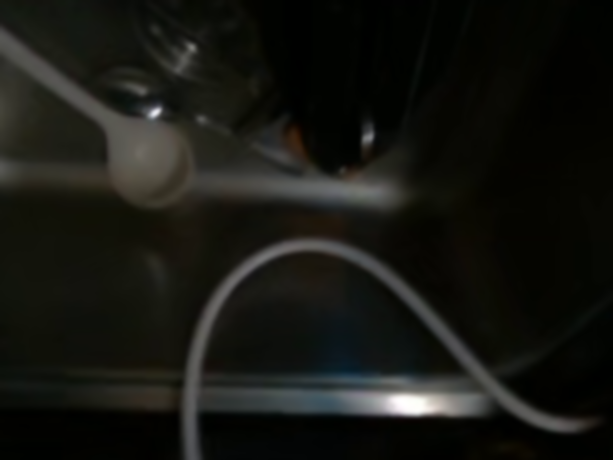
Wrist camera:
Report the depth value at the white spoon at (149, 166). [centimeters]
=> 43.2 cm
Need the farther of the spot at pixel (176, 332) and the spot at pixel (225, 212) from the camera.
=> the spot at pixel (225, 212)
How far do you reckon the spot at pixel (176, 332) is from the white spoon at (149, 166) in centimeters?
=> 14.9 cm
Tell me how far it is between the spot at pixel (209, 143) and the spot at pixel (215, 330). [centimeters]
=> 17.0 cm
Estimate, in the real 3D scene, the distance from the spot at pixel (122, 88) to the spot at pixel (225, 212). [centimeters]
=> 13.9 cm
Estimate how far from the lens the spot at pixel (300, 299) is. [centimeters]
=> 42.3 cm
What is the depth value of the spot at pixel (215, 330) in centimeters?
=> 39.9 cm
